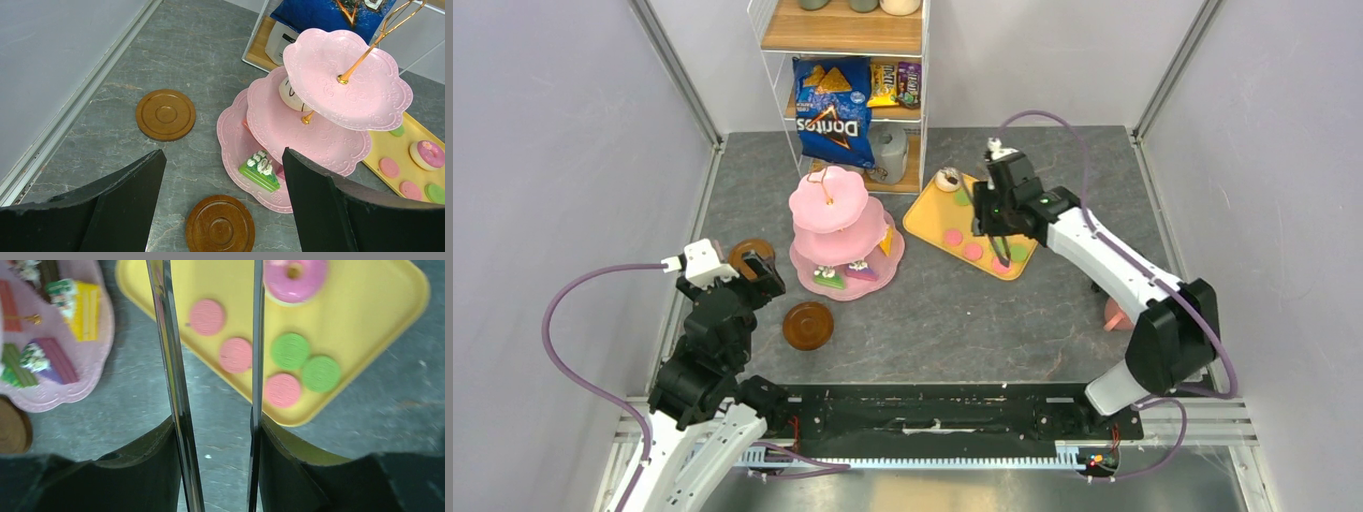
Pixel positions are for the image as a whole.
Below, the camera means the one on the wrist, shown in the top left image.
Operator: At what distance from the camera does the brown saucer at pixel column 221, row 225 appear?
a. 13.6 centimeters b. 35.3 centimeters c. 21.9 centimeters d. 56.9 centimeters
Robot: b
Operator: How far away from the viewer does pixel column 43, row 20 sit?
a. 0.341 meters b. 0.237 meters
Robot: a
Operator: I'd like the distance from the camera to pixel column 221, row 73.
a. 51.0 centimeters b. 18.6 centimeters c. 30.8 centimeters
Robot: a
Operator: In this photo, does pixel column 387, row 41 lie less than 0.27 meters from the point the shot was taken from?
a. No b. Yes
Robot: a
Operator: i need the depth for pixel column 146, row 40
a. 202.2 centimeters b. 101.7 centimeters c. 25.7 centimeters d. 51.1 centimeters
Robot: d
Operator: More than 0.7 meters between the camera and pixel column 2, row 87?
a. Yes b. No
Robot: b
